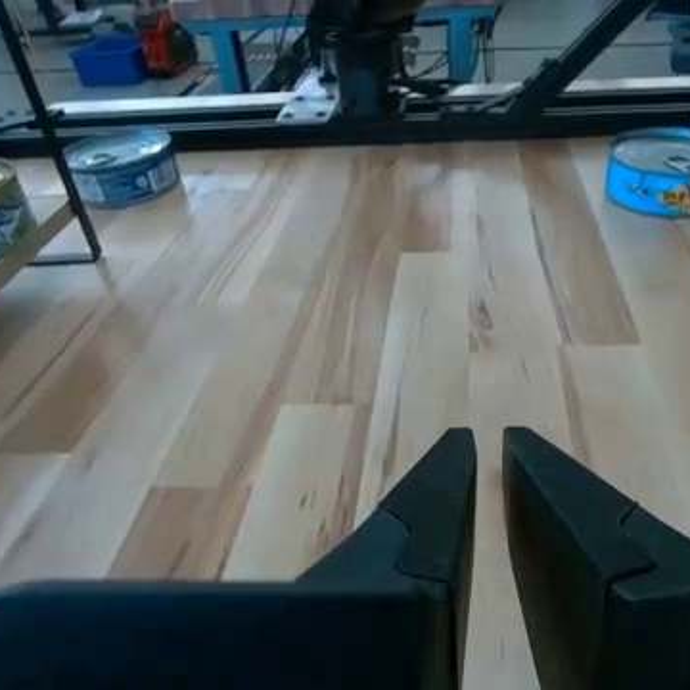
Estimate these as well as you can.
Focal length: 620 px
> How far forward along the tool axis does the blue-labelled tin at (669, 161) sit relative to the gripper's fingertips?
Approx. 342 mm.
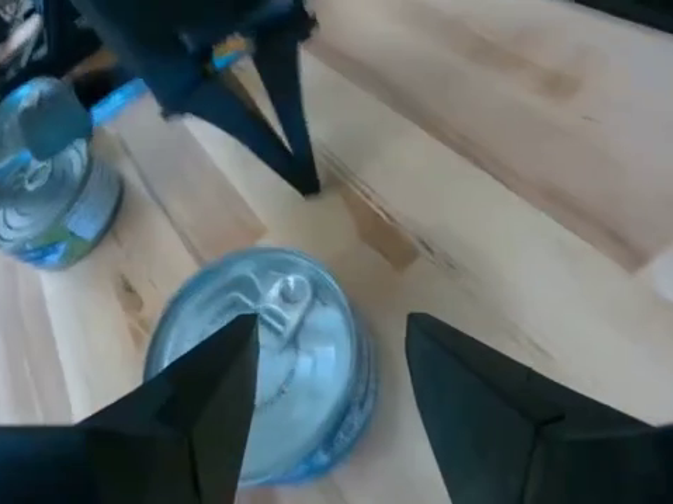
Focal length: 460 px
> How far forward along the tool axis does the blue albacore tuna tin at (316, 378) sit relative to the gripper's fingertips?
Approx. 29 mm.
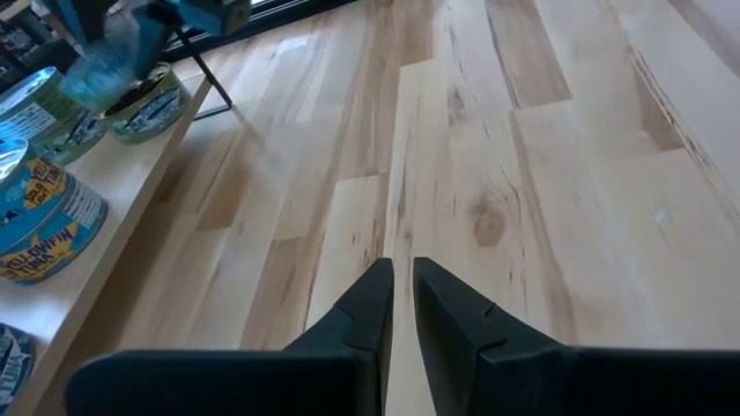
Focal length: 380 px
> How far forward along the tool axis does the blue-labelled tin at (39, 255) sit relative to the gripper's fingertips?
Approx. 128 mm.
